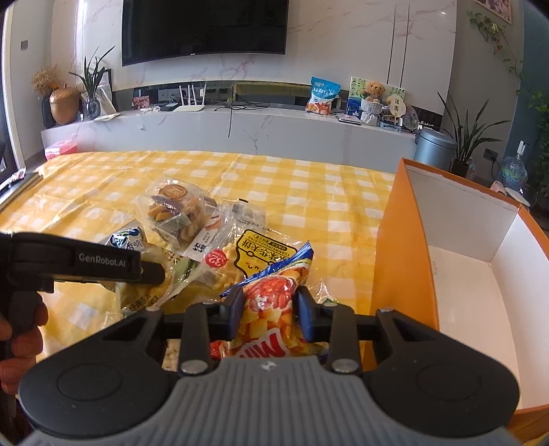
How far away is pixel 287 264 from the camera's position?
0.496 ft

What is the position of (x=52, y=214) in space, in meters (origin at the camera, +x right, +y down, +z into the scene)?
(-0.389, -0.030, 0.335)

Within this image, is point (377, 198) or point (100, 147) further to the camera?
point (100, 147)

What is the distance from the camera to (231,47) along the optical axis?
4.184 ft

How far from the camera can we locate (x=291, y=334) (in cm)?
11.4

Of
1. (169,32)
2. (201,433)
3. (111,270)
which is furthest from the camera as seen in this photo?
(169,32)

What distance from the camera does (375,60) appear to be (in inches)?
50.66

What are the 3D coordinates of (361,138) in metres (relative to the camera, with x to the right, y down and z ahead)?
(0.537, -0.550, 1.392)

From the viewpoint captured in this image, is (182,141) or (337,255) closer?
(337,255)

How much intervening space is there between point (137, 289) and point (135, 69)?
2.004m

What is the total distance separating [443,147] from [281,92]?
1069mm

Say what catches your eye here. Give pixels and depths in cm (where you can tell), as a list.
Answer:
- orange box (395, 240)
- red chip bag (275, 292): 12.7 cm

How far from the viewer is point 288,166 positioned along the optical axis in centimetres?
50.2

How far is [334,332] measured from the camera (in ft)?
0.246

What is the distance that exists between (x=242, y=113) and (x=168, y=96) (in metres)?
0.661

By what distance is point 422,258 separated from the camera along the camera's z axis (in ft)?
0.438

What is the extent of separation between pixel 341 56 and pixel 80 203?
5.319 feet

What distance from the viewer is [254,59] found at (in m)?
1.391
